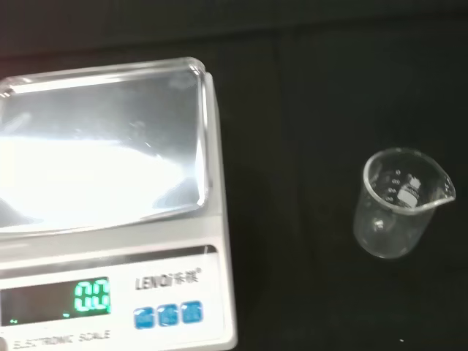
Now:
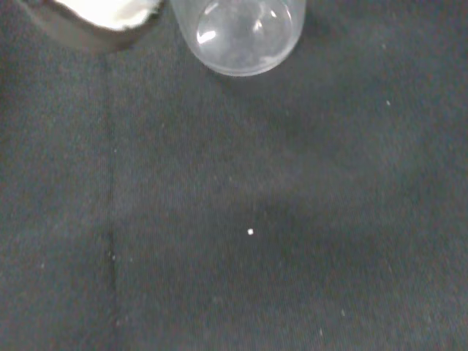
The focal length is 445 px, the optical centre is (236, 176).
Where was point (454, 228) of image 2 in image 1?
out of view
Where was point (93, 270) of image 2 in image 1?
out of view
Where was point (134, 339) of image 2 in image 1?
out of view
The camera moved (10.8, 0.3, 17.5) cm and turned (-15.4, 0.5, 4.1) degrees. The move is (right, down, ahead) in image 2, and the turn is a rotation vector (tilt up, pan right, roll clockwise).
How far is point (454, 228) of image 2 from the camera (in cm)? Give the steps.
Same point in image 1: out of view, so can't triangulate
Depth by eye: about 15.2 cm
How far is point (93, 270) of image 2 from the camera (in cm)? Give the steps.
Same point in image 1: out of view, so can't triangulate
Depth by eye: about 15.7 cm
